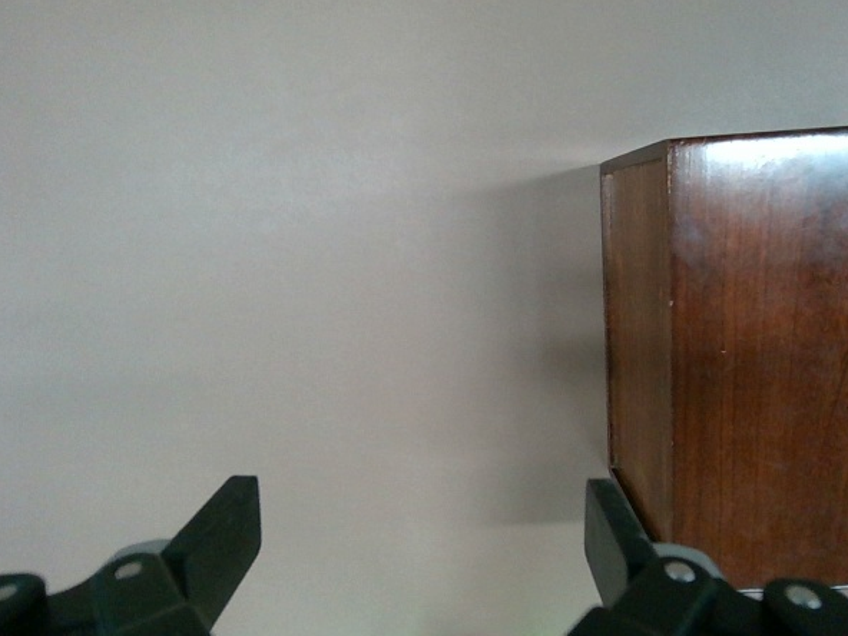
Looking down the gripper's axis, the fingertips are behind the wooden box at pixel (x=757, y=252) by 23 centimeters.
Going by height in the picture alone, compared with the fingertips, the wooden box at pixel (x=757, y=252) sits higher.
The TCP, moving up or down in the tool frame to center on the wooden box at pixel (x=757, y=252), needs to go 7 centimeters up.
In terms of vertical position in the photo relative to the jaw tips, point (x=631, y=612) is further down.
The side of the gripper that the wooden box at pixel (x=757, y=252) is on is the right.
